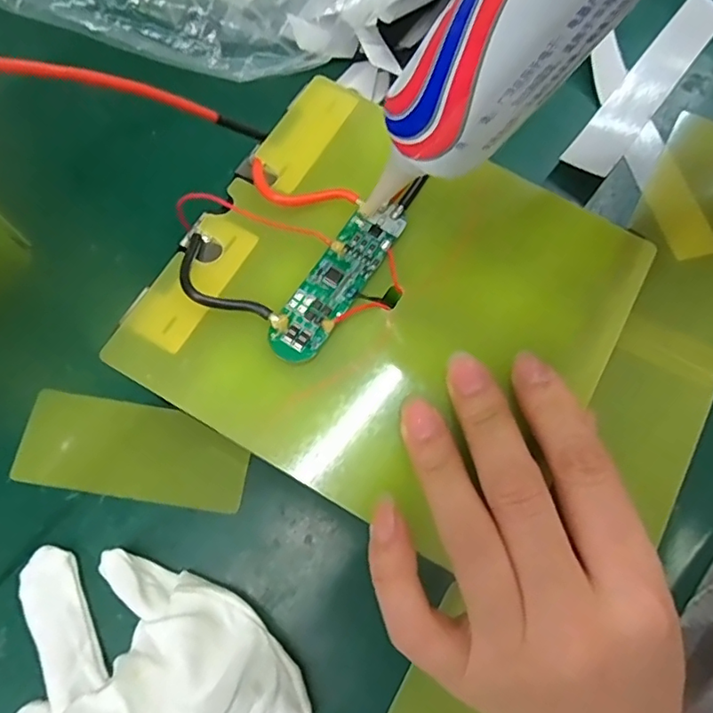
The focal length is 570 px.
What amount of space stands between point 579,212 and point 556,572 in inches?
4.95

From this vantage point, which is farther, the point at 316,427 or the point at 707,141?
the point at 707,141

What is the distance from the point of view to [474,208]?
204mm

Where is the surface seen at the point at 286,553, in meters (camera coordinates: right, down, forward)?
(-0.029, 0.081, 0.234)

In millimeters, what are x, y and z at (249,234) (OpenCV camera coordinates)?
(-37, -42, 195)

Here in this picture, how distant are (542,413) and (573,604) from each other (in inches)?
2.05

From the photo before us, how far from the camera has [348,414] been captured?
17.8 cm

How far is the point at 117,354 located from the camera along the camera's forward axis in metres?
0.18

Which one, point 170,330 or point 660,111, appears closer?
point 170,330

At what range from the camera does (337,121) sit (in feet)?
0.71

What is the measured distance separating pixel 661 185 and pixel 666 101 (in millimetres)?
61

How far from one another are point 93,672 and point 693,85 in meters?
0.41

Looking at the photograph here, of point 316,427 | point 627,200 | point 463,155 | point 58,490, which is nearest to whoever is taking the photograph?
point 463,155

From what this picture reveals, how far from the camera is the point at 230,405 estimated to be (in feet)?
0.58

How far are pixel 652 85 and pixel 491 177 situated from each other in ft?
0.59

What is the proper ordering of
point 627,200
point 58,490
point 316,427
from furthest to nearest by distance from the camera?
point 627,200 → point 58,490 → point 316,427

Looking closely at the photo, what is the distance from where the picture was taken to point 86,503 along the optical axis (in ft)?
0.79

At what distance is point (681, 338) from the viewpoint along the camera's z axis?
266mm

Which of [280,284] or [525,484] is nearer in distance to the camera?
[525,484]

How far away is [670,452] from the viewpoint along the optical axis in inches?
10.39

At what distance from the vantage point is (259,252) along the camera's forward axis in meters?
0.19

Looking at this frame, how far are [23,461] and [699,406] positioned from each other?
0.30 m

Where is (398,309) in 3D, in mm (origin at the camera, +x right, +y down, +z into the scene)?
(14, -16, 190)
